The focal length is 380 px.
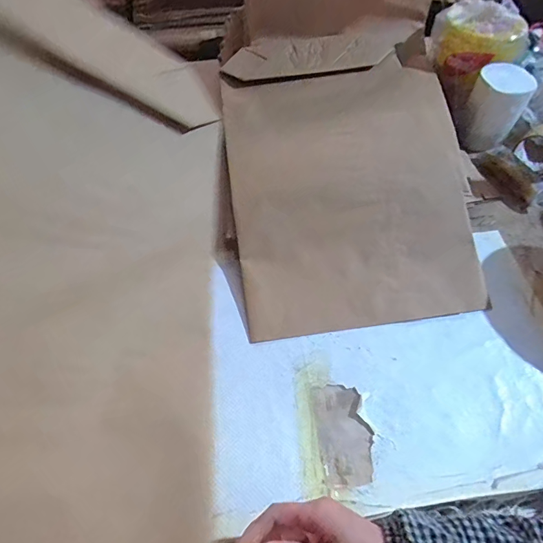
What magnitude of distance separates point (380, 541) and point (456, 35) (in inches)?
35.50

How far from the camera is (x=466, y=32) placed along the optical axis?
784mm

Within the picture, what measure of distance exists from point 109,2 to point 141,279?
53.44 inches

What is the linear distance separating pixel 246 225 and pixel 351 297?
0.659 ft

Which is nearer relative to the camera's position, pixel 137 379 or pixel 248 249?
pixel 137 379

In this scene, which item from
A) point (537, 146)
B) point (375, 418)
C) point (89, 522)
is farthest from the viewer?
point (537, 146)

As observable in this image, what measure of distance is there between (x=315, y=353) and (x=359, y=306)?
0.325 ft

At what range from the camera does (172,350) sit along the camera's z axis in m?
0.41

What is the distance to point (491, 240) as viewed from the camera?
2.133 feet

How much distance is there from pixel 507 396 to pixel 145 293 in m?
0.48

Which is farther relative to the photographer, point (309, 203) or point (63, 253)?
point (309, 203)

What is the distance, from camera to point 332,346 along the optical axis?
54.2 cm

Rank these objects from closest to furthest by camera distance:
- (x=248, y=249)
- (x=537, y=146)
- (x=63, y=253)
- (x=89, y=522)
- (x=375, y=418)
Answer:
1. (x=89, y=522)
2. (x=63, y=253)
3. (x=375, y=418)
4. (x=248, y=249)
5. (x=537, y=146)

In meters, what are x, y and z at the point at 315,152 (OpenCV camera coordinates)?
(0.077, -0.207, 0.663)

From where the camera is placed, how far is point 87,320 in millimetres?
381

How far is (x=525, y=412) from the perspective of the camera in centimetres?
49.7

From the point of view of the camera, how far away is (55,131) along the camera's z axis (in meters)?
0.38

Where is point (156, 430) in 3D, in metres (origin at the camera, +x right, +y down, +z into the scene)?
(-0.112, 0.155, 0.374)

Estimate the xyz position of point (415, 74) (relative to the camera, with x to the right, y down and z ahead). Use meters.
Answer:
(0.303, -0.415, 0.808)

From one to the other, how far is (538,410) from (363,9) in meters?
0.84

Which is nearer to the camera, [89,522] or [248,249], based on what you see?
[89,522]

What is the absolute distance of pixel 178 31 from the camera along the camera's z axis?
4.697ft

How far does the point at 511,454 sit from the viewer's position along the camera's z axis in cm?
46.4
